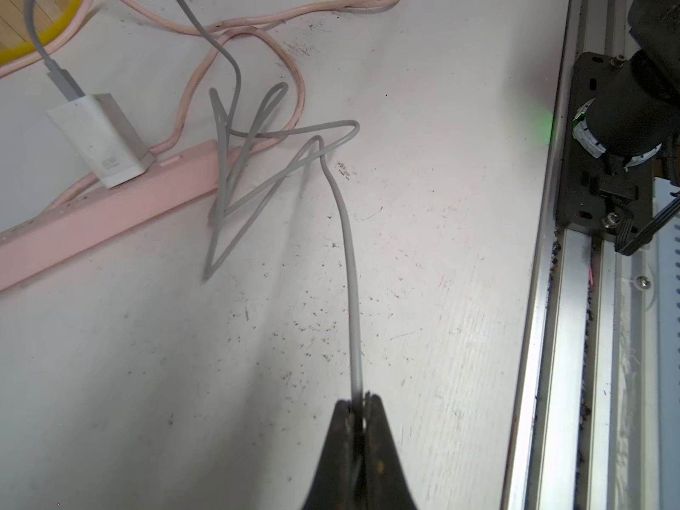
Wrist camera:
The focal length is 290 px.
estimated depth of the pink power strip at pixel <57, 239>:
22.4 cm
depth reading for the point at <500, 370>:
20.7 cm
the charger cube at pixel <99, 137> range from camera:
21.3 cm
